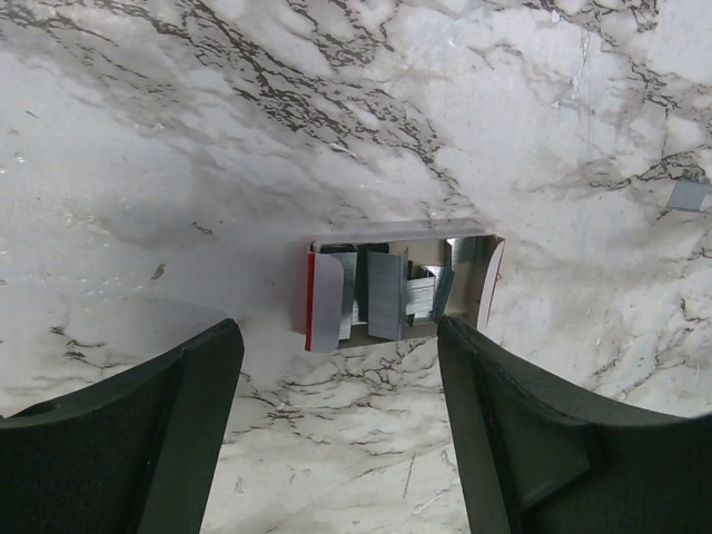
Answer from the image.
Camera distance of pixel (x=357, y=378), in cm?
Pixel (x=357, y=378) sits about 18.0 cm away.
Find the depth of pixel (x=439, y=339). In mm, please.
Roughly 145 mm from the viewpoint.
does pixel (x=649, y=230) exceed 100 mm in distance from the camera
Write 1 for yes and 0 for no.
1
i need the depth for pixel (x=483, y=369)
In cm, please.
It's roughly 9.7 cm from the lens.
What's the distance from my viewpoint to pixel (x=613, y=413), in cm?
Roughly 6.7 cm.
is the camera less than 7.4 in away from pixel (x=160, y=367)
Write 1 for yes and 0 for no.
1
